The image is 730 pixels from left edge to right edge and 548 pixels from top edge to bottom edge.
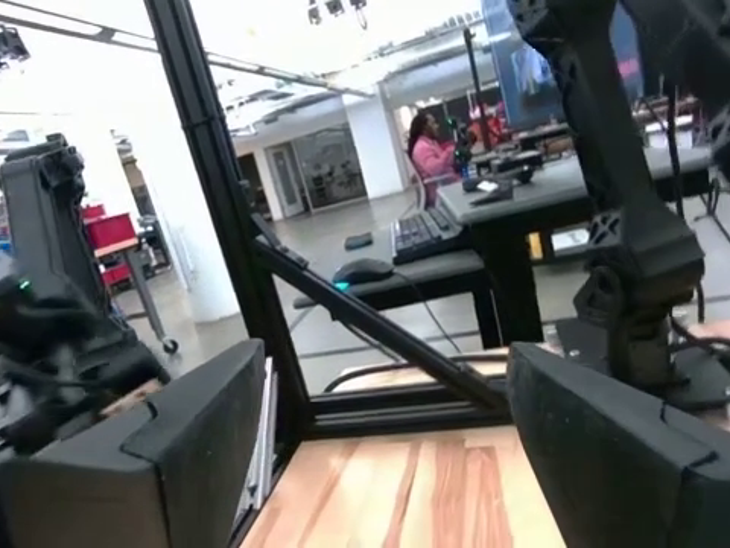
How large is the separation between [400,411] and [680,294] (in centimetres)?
29.2

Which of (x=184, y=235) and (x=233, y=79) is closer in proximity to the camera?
(x=184, y=235)

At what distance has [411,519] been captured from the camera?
0.41 meters

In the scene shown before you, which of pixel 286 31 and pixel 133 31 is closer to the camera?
pixel 133 31

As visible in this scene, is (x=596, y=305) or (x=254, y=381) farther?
(x=596, y=305)

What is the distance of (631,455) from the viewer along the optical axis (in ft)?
0.23

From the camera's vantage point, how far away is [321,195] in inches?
181.01

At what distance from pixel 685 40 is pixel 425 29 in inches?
182.48

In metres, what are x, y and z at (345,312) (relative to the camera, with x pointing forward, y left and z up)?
(0.513, 0.020, -0.040)

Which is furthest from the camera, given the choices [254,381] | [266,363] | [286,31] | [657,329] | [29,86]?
[286,31]

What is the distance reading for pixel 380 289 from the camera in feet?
2.99

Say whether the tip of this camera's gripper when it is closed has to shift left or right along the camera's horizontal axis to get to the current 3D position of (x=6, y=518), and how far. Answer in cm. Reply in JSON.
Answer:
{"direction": "left", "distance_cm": 3.2}

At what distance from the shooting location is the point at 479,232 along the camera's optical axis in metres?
0.89

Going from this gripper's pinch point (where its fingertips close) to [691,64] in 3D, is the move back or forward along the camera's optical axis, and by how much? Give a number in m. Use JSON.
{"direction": "forward", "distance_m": 0.230}

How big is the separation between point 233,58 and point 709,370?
4718 millimetres

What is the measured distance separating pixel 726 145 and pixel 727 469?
33.2cm

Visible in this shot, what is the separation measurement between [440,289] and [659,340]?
1.575 ft

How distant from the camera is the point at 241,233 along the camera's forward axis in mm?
508

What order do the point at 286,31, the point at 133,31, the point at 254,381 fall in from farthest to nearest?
1. the point at 286,31
2. the point at 133,31
3. the point at 254,381

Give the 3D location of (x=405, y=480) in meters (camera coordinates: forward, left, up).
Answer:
(0.458, -0.037, -0.190)

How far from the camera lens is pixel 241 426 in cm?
8.8

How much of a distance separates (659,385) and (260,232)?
0.41m

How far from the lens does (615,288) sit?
43.7 centimetres

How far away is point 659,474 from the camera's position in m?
0.06

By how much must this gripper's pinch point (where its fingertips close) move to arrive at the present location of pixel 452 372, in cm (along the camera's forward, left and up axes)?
(39.3, -8.2, -8.0)

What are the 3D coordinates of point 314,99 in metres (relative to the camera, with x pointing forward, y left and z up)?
(4.517, 0.472, 1.596)

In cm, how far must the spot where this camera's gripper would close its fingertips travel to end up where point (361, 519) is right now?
36.7
